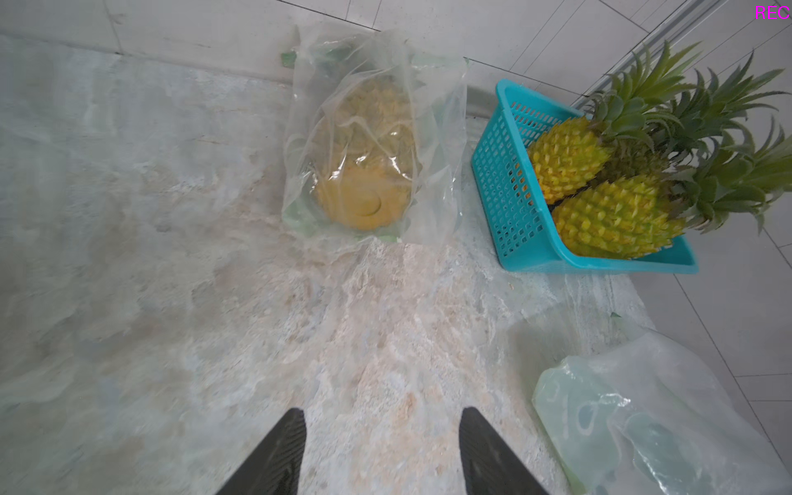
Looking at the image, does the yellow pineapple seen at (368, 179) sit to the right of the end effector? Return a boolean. False
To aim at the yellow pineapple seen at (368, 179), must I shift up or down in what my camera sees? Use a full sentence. Judging by the wrist camera, the tool tip reaches alignment with the yellow pineapple seen at (368, 179) by moving up.
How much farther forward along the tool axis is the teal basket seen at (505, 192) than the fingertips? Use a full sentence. Looking down the gripper's axis, the fingertips are behind the teal basket seen at (505, 192) by 30.3cm.
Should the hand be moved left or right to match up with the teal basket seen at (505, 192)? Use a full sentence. In the photo, the teal basket seen at (505, 192) is found to the right of the gripper.
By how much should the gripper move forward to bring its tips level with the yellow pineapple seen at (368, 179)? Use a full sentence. The remaining forward travel before the fingers are even with the yellow pineapple seen at (368, 179) is 16.0cm.
